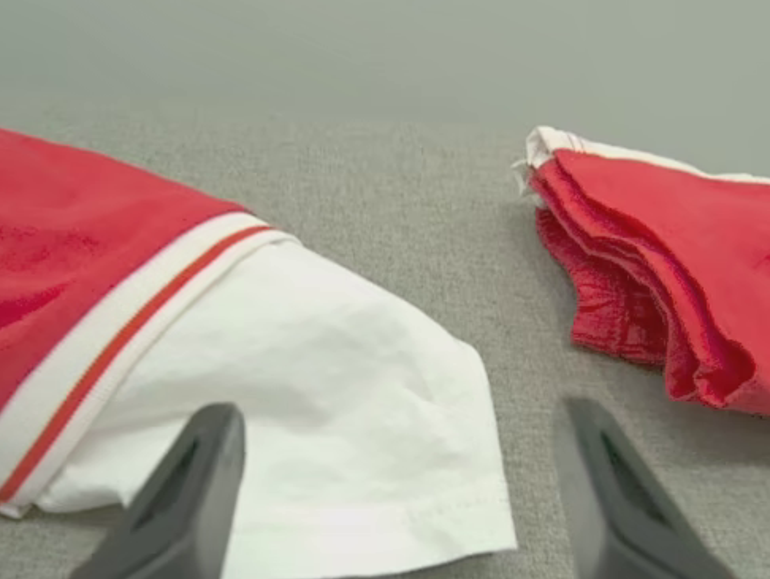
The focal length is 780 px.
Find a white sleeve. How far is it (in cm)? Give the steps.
Pixel: (374, 495)
Endpoints: (140, 360), (495, 550)
Apparent size = √((495 - 140)² + (550 - 360)²) = 403 px
True size ≈ 9.6 cm
Distance from the camera = focal length · true size / apparent size = 780 · 9.6 / 403 = 18.6 cm
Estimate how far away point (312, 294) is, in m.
0.204
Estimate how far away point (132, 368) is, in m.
0.186
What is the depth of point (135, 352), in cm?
18.7
